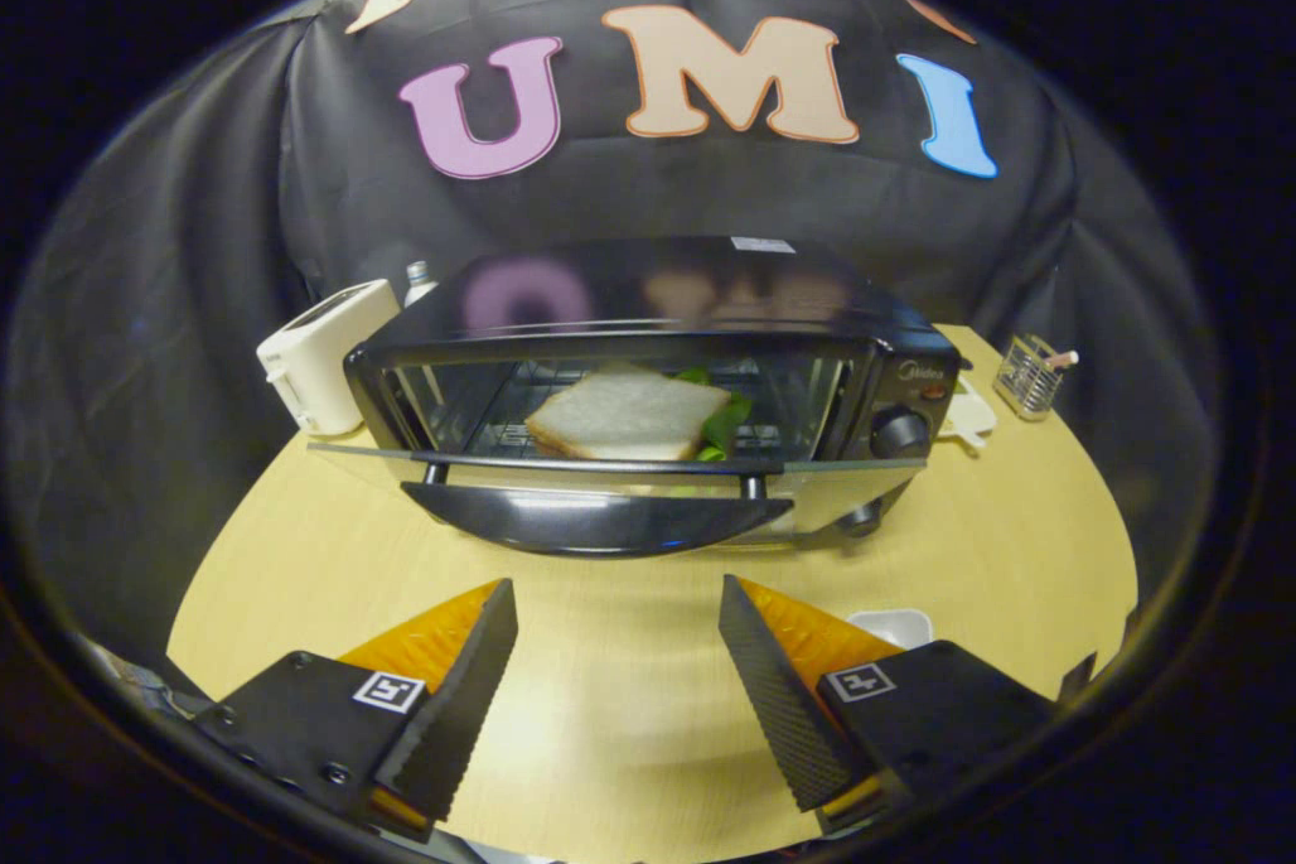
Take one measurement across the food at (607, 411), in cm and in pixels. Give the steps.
Physical size ≈ 11.8 cm
Edge pixels: (535, 410), (715, 414)
Apparent size = √((715 - 535)² + (414 - 410)²) = 180 px
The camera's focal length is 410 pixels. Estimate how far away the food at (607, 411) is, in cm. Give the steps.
Distance from the camera = focal length · physical size / apparent size = 410 · 11.8 / 180 = 26.9 cm
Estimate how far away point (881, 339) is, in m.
0.160
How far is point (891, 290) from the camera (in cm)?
55.0
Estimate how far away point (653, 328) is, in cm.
17.8
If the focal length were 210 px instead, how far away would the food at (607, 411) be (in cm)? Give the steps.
Distance from the camera = focal length · physical size / apparent size = 210 · 11.8 / 180 = 13.8 cm
